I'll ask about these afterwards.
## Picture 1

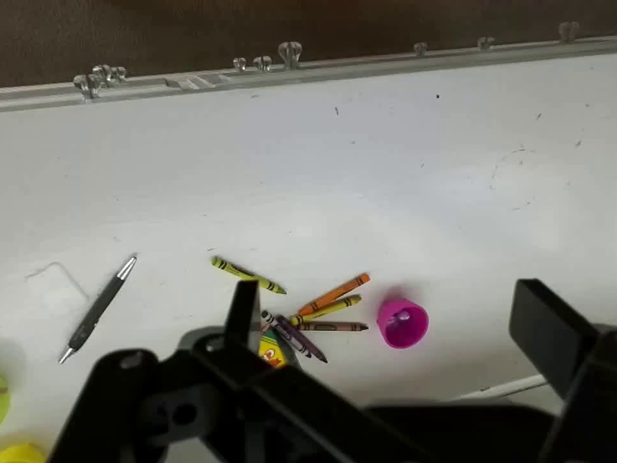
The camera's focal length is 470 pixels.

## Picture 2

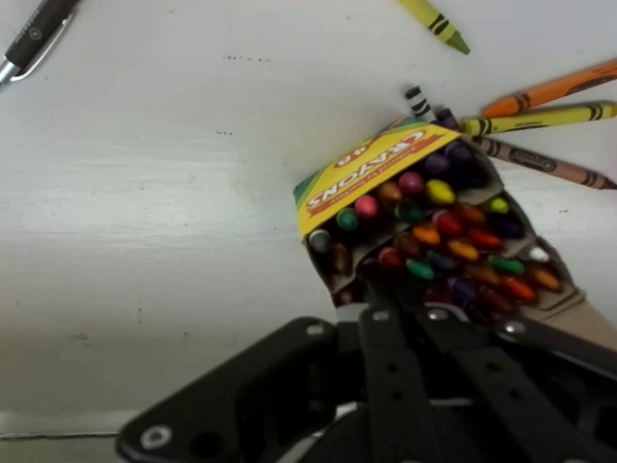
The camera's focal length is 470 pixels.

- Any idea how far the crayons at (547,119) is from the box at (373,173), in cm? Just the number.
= 12.2
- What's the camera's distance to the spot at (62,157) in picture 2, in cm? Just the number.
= 25.0
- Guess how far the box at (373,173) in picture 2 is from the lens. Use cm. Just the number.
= 19.3
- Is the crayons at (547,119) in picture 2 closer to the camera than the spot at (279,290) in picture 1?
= yes
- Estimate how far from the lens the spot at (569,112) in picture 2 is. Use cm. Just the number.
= 25.4
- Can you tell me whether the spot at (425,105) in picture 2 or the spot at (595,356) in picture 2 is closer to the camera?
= spot at (595,356) in picture 2
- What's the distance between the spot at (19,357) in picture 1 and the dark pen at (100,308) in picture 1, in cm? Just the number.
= 9.5
